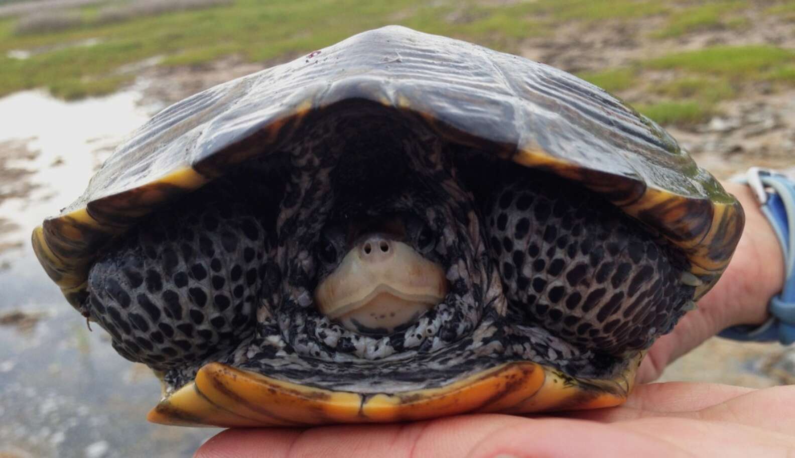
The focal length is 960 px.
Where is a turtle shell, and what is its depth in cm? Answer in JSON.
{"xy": [433, 98], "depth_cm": 15.6}
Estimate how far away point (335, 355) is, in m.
0.174
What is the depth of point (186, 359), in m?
0.184
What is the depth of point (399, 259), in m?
0.169
